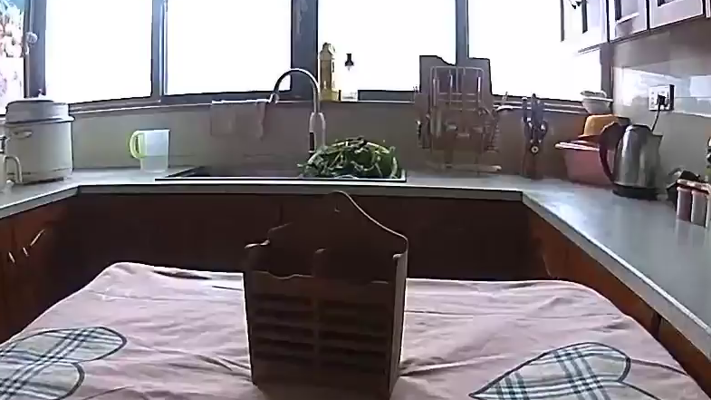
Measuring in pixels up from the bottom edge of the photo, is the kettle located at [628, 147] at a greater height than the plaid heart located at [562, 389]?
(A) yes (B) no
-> (A)
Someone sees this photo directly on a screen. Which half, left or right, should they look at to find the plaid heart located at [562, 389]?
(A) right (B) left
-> (A)
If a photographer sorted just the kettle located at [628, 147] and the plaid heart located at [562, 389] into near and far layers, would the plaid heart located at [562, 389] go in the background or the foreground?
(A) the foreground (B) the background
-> (A)
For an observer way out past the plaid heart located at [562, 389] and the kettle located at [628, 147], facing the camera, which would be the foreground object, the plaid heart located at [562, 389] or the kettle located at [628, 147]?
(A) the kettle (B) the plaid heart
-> (A)
